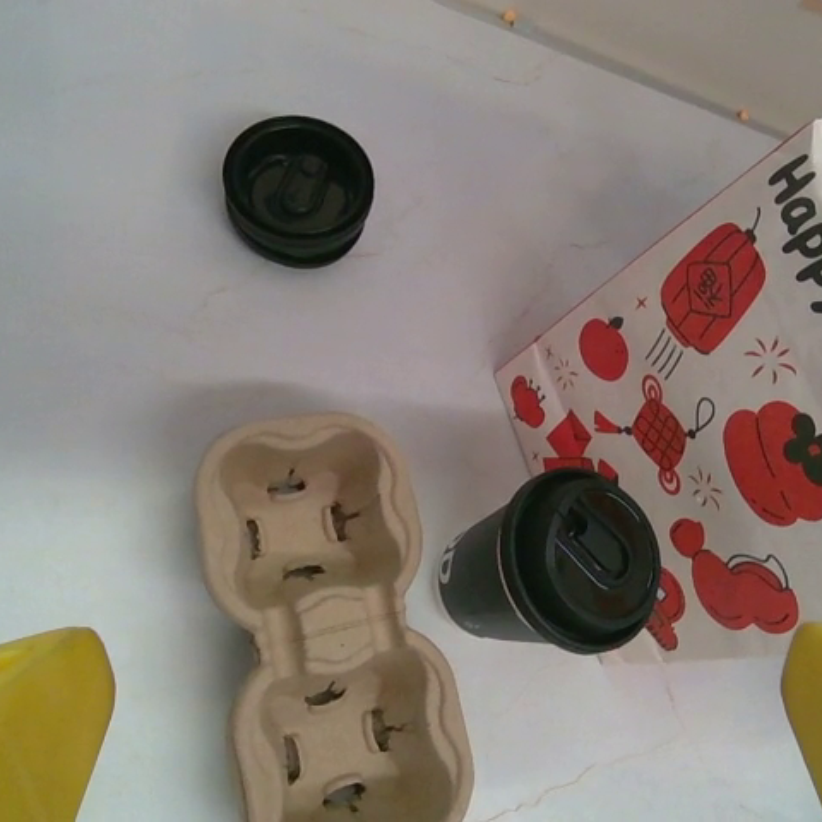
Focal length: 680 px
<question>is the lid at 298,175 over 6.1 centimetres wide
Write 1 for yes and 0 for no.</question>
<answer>1</answer>
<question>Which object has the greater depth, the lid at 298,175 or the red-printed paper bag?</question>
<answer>The lid</answer>
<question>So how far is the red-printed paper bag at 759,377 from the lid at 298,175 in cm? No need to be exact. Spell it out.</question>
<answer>Twenty-nine centimetres</answer>
